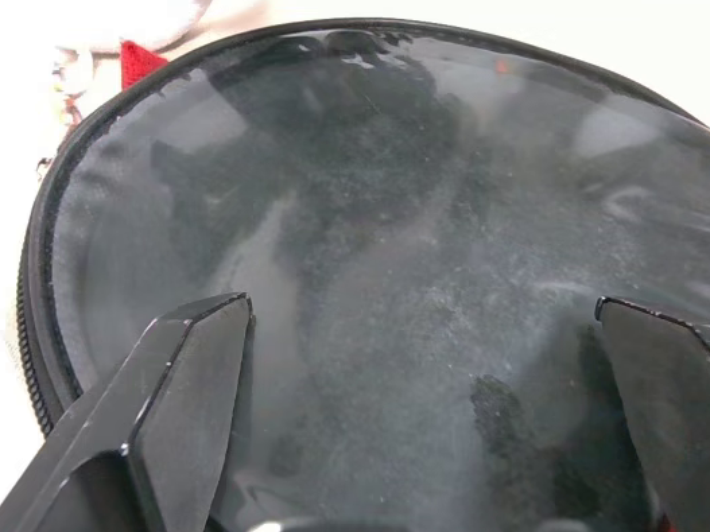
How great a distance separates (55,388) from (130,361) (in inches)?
0.95

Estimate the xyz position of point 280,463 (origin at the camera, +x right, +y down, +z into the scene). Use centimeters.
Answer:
(-1.3, 3.5, 9.3)

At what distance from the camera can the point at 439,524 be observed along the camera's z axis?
86 mm

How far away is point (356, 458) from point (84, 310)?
0.058 meters

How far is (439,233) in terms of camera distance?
5.13 inches

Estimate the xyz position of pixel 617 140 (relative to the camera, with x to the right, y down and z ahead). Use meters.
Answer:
(0.081, -0.039, 0.157)

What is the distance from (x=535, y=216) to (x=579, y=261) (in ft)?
0.058

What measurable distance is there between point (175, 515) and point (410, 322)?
0.196 feet

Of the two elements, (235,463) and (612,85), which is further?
(612,85)

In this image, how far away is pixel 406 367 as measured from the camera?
10.6 cm

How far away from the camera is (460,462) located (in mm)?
95

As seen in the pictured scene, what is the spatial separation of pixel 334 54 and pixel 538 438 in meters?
0.140

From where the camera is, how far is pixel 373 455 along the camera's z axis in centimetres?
9.5

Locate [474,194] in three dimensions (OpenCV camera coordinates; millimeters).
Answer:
(32, -19, 141)

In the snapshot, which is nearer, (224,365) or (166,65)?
(224,365)

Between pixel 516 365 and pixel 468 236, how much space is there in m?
0.036

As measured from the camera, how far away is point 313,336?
11.0 cm

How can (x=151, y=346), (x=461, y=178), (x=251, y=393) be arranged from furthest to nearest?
(x=461, y=178)
(x=251, y=393)
(x=151, y=346)

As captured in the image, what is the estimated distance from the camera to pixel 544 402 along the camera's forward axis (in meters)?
0.102

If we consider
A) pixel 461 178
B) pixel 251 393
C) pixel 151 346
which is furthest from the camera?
pixel 461 178

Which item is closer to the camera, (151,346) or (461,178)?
(151,346)

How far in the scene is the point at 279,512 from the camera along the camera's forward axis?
0.283 ft

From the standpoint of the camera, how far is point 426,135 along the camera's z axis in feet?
0.518
